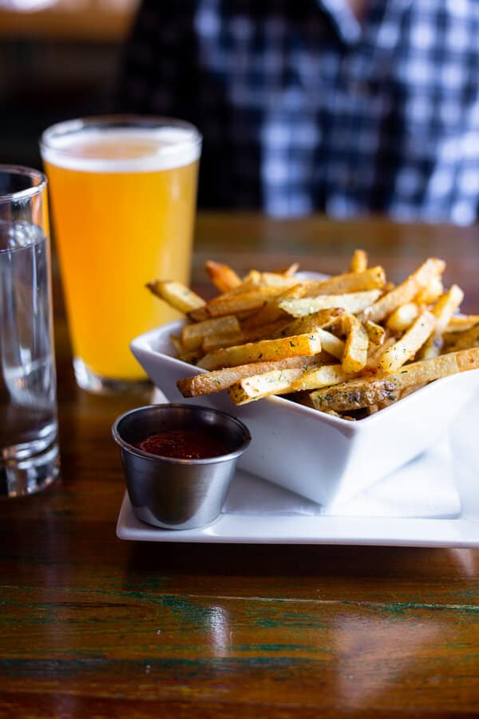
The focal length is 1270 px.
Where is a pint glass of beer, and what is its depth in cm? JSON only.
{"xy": [120, 231], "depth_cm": 70.3}
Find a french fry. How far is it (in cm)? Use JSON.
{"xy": [238, 375], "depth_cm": 53.8}
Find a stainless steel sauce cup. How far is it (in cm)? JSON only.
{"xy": [174, 475], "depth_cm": 52.0}
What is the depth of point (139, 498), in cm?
53.0
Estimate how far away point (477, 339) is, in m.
0.592
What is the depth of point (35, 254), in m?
0.569
